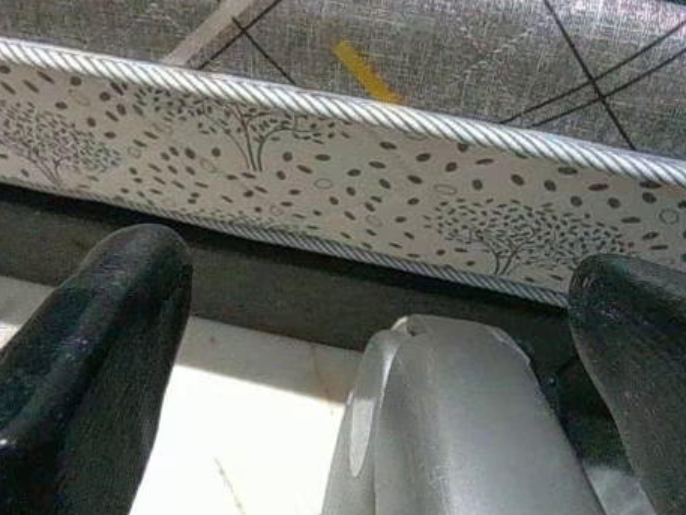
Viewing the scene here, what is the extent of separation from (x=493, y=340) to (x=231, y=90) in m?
0.150

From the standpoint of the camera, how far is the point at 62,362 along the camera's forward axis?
0.061 metres

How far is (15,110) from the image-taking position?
0.317m

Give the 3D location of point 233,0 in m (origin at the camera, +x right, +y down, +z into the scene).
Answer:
(-0.043, -0.101, 0.234)

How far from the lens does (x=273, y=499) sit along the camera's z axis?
0.513m

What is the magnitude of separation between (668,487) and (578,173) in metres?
0.201

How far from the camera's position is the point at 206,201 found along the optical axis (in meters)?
0.363

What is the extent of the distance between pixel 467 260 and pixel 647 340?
10.82 inches

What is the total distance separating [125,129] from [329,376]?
1.029 feet

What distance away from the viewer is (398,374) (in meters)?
0.229

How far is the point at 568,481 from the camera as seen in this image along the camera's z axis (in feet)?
0.546

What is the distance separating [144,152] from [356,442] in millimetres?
191

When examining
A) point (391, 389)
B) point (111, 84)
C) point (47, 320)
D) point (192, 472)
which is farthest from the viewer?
point (192, 472)

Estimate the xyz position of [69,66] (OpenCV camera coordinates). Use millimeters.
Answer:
(-126, -87, 274)

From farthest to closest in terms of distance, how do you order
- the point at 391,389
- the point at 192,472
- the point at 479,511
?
the point at 192,472
the point at 391,389
the point at 479,511

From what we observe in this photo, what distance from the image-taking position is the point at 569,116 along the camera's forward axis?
23.4cm

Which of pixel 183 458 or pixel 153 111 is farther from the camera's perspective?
pixel 183 458

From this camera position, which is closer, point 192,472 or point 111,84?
point 111,84

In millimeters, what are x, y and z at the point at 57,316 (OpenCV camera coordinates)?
(-31, 6, 67)

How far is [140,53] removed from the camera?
263 millimetres

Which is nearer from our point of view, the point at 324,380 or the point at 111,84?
the point at 111,84

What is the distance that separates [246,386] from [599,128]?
403mm

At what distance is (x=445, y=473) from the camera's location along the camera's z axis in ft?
0.554
